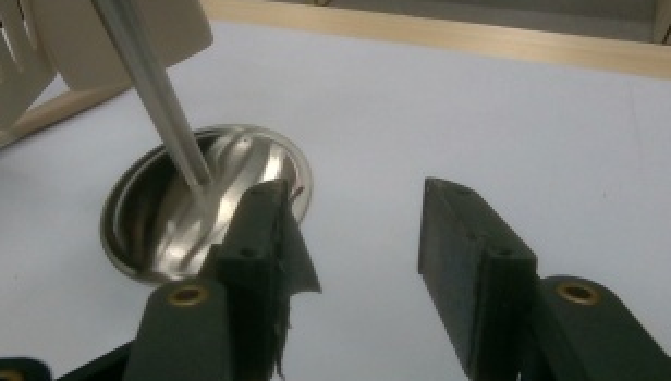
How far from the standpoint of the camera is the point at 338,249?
0.943 feet

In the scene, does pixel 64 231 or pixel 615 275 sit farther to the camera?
pixel 64 231

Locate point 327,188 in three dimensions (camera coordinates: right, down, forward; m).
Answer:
(-0.006, -0.001, 0.321)

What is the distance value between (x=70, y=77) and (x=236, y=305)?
0.26 meters

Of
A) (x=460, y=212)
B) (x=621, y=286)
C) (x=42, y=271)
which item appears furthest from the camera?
(x=42, y=271)

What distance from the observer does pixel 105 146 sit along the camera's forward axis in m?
0.38

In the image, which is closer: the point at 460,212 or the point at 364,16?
the point at 460,212

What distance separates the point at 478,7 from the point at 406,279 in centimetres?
169.1

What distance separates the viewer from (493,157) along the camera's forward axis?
0.33m

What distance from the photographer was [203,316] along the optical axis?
0.06 metres

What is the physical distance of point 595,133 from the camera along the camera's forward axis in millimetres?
331

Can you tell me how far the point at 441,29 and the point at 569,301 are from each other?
452mm

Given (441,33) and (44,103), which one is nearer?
(44,103)

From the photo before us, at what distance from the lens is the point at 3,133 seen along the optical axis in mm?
386

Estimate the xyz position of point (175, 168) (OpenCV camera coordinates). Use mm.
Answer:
(-114, -15, 331)

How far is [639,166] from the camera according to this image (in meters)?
0.31

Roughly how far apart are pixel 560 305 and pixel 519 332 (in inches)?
0.42

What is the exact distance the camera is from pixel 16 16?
230 millimetres

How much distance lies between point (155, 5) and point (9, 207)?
0.650 feet

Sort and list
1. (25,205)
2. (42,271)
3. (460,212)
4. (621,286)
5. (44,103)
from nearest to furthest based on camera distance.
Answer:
(460,212), (621,286), (42,271), (25,205), (44,103)

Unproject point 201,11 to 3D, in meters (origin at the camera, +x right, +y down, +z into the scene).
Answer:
(-0.083, -0.110, 0.285)

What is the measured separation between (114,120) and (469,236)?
39.0 cm

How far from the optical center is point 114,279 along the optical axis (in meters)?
0.29
